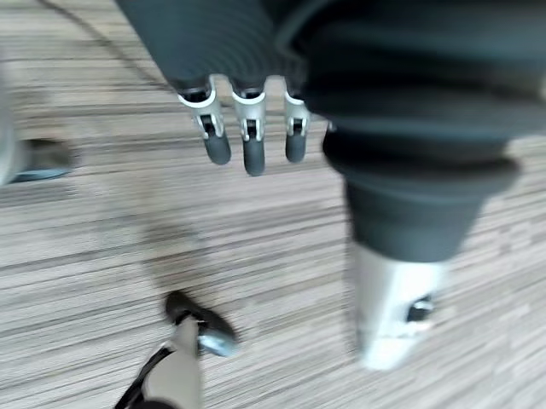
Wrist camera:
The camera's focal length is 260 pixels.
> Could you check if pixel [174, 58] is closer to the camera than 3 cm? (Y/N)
N
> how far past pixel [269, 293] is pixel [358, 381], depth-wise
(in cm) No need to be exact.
It's 13 cm farther away.
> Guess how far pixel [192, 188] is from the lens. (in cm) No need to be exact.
I'd estimate 56 cm.
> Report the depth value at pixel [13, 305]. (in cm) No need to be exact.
The camera is 47 cm from pixel [13, 305].
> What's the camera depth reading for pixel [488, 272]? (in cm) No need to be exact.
It's about 95 cm away.
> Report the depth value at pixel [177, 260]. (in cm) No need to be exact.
56 cm.
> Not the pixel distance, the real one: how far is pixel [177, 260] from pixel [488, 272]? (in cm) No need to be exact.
About 106 cm apart.
